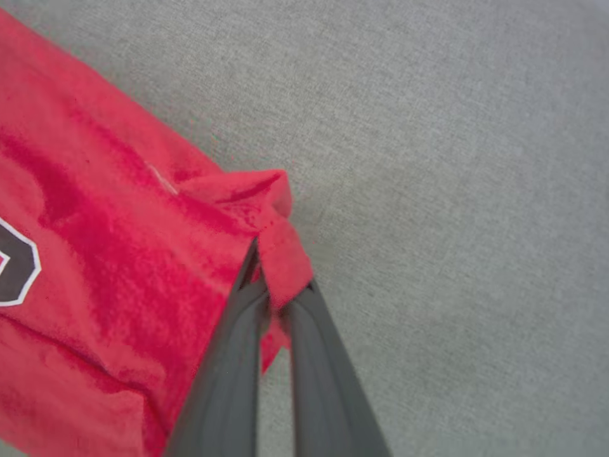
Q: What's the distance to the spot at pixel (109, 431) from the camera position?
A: 15.3 cm
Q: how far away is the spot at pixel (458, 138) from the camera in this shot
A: 19.9 cm
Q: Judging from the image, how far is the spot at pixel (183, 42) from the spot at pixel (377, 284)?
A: 18.5 cm
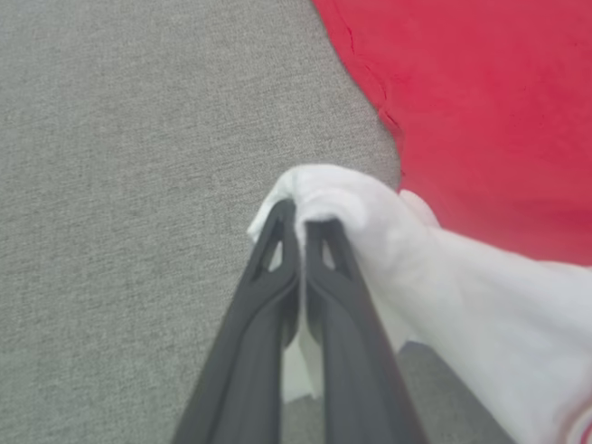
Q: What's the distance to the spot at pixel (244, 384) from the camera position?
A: 6.7 cm
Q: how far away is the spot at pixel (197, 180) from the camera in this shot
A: 20.0 cm
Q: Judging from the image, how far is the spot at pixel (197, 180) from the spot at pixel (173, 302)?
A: 5.5 cm
